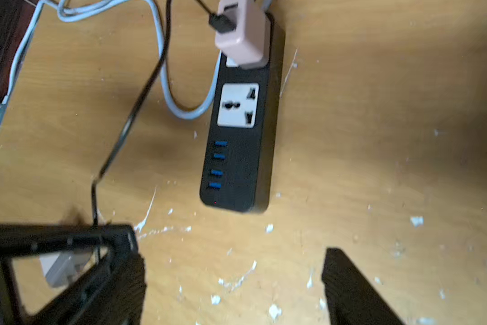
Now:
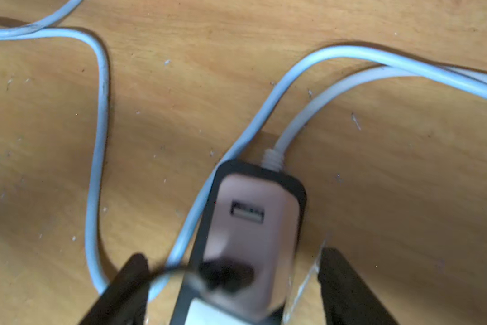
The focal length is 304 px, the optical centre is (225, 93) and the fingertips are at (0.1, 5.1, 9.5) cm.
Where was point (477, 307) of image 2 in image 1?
[381, 50]
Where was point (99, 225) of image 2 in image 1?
[170, 88]
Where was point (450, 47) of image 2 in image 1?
out of view
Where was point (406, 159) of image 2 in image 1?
out of view
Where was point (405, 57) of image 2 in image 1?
out of view
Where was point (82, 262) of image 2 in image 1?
[165, 107]
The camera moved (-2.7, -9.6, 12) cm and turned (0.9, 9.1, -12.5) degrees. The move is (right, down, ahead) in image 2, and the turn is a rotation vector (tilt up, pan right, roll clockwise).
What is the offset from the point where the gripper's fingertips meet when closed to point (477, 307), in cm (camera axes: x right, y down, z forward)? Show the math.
In image 1: (381, 50)
Lens distortion: small, but non-square pixels can throw off triangulation
Estimated depth ≈ 13.9 cm
Right of the camera ≈ 11.5 cm
Down from the camera ≈ 9.1 cm
Offset = (right, down, depth) - fingertips = (11.5, 9.1, 13.9) - (0.1, 5.1, 9.5) = (11.4, 4.0, 4.4) cm
Between the fingers? no
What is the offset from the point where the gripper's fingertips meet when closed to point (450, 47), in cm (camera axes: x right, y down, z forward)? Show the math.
In image 1: out of view, so can't triangulate
Estimated depth ≈ 18.6 cm
Right of the camera ≈ 13.7 cm
Down from the camera ≈ -2.6 cm
Offset = (right, down, depth) - fingertips = (13.7, -2.6, 18.6) - (0.1, 5.1, 9.5) = (13.6, -7.7, 9.1) cm
Between the fingers? no
